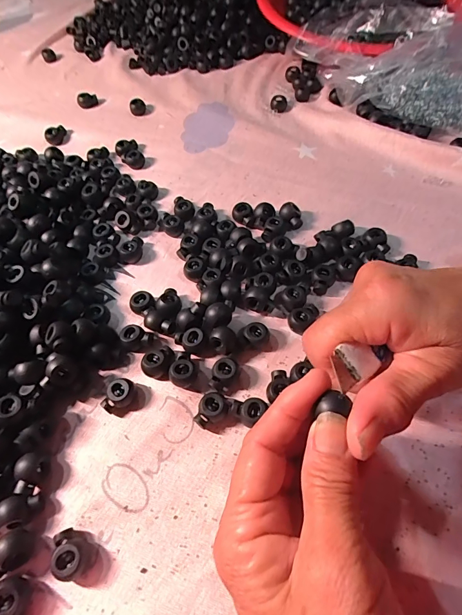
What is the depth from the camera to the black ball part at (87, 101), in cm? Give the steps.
Opposite edges: (76, 101), (98, 101)
Actual size parallel to the image plane ≈ 2.6 cm
Size in the image = 98 - 76 = 22 px
Focal length ≈ 360 px
Depth = focal length * actual size / size in the image = 360 * 2.6 / 22 = 42.5 cm
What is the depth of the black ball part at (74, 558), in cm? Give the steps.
Opposite edges: (71, 528), (71, 581)
Actual size parallel to the image plane ≈ 2.7 cm
Size in the image = 581 - 528 = 53 px
Depth = focal length * actual size / size in the image = 360 * 2.7 / 53 = 18.3 cm
